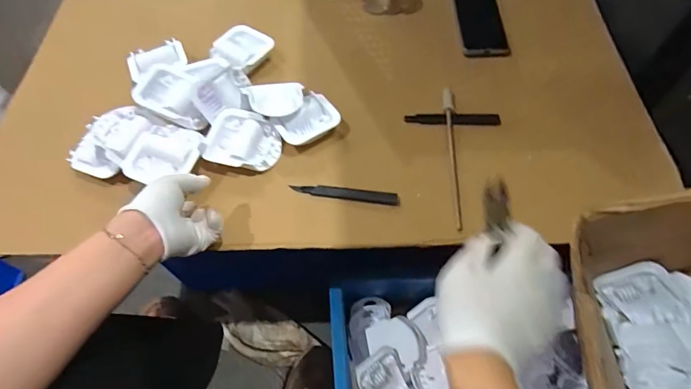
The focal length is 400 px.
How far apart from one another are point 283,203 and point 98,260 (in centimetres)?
23.1

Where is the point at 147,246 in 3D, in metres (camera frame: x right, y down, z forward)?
(-0.192, 0.050, 0.384)

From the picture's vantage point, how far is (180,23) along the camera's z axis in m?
1.196

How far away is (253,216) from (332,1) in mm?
459

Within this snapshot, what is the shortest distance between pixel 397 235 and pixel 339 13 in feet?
1.477

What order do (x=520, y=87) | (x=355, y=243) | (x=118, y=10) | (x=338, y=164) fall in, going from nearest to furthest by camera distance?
(x=355, y=243), (x=338, y=164), (x=520, y=87), (x=118, y=10)

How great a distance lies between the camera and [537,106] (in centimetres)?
60.4

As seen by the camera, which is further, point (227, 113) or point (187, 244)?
point (227, 113)

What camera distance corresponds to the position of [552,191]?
1.720 feet

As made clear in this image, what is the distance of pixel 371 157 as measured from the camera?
571mm

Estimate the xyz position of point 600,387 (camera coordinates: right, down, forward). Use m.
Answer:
(0.239, 0.181, 0.372)

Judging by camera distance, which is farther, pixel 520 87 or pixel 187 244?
pixel 520 87

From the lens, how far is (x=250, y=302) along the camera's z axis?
0.855 metres

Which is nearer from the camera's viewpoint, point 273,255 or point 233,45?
point 233,45

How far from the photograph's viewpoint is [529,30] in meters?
0.661

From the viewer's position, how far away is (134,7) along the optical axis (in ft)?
3.626

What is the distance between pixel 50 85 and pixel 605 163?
1.568m

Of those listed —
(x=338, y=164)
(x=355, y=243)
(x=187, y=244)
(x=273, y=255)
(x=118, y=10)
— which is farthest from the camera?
(x=118, y=10)

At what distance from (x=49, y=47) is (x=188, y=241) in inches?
46.99

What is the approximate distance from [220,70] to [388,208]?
0.321m

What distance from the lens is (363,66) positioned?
68.6 cm

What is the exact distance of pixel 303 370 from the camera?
0.734m

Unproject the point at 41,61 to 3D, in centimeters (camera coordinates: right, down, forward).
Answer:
(-96.7, -42.3, 126.4)
